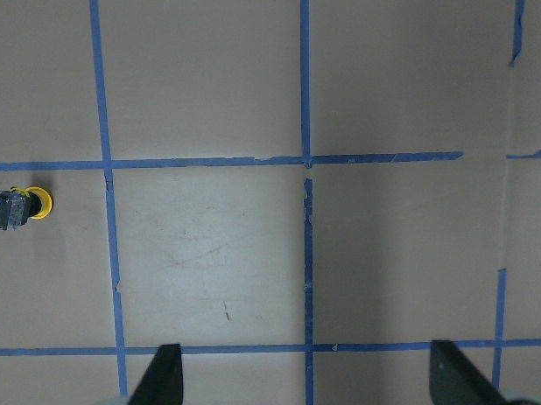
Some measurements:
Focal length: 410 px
<question>Depth reading at point (59, 22)? I need it in cm. Format: JSON</question>
<answer>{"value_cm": 46.7}</answer>
<question>Determine whether point (87, 124) is positioned at a distance of less than 90cm from the camera. Format: JSON</question>
<answer>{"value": true}</answer>
<question>What distance separates point (59, 22) from point (161, 328)? I need it in cm. Format: JSON</question>
<answer>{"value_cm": 38.5}</answer>
<question>How far off is point (394, 211) from whoever took this picture? I need it in cm. Format: JSON</question>
<answer>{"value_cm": 49.3}</answer>
<question>Where along the depth axis is point (176, 257), counting from the camera? I need it in cm. Format: JSON</question>
<answer>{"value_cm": 50.3}</answer>
